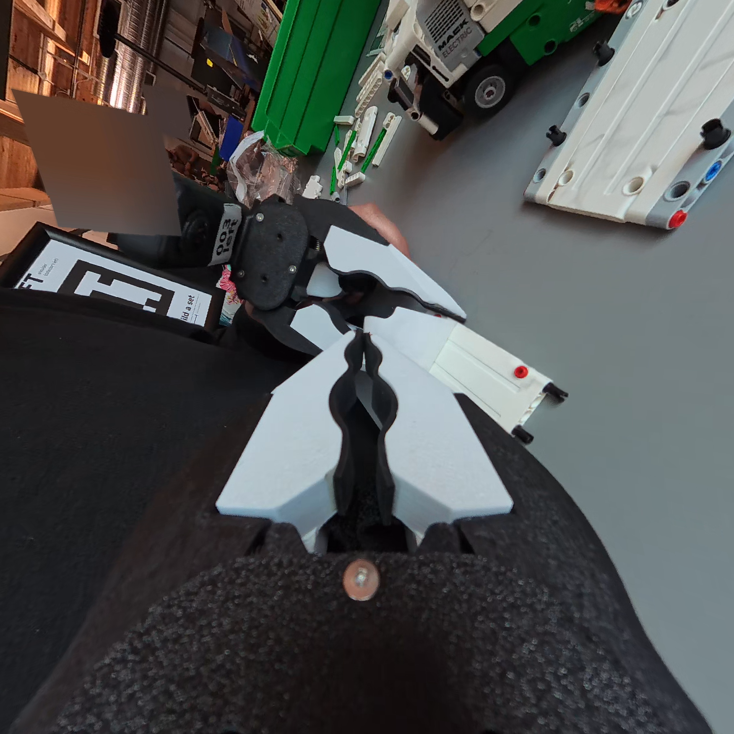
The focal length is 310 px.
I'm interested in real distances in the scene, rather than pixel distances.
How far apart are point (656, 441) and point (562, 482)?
36 millimetres

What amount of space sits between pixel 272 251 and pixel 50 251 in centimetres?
58.1

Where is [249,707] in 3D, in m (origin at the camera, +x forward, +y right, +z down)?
(0.038, -0.015, 0.042)

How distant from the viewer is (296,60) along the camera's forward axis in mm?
435

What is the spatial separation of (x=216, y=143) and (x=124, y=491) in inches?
135.67

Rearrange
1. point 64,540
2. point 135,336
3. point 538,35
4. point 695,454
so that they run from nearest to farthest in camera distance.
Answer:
point 695,454, point 64,540, point 538,35, point 135,336

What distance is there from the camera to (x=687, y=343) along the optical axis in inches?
4.23

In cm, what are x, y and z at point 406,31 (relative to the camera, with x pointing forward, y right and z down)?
(17.5, 2.2, -19.1)

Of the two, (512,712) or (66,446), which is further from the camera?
(66,446)

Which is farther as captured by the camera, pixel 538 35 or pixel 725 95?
pixel 538 35

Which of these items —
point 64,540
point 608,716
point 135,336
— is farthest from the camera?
point 135,336

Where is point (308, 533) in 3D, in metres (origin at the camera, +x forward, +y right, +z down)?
(0.072, -0.014, 0.039)

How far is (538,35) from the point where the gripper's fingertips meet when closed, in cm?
18.2

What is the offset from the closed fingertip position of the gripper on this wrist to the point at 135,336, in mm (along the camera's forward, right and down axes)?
(98, -187, -9)

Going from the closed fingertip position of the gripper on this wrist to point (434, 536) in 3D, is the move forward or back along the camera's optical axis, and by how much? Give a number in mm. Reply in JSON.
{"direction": "back", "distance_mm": 94}

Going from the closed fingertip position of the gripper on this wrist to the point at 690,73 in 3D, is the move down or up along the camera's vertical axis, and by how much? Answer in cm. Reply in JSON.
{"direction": "up", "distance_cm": 9.2}

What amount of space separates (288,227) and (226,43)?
143.5 cm

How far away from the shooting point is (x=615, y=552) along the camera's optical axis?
0.111 metres

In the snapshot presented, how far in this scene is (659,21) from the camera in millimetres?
123

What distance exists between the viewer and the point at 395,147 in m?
0.314

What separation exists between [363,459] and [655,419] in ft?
0.533

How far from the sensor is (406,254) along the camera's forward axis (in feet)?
0.786

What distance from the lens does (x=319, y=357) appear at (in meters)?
0.113

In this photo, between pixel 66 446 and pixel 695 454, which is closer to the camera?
pixel 695 454

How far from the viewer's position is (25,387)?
0.179m

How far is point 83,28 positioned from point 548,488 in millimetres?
8055

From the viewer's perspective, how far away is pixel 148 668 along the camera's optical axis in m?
0.041
